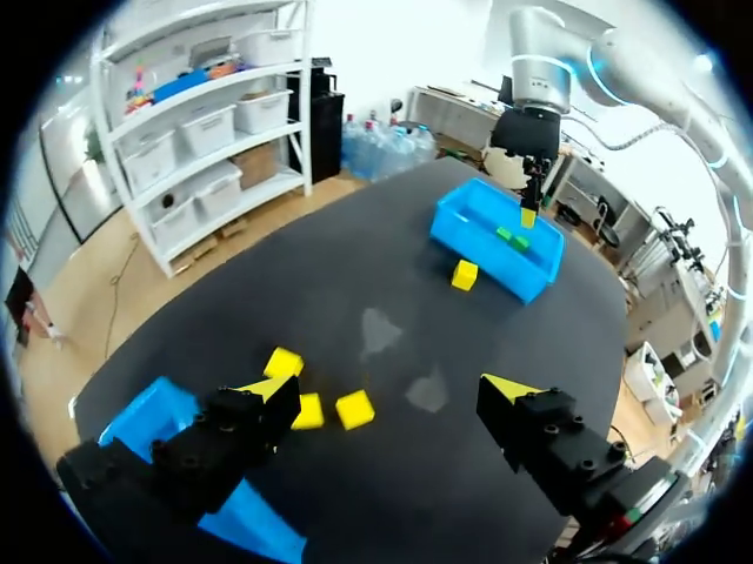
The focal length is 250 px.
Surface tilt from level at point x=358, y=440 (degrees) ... 0
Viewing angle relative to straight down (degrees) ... 37
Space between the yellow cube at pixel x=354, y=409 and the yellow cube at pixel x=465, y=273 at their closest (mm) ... 212
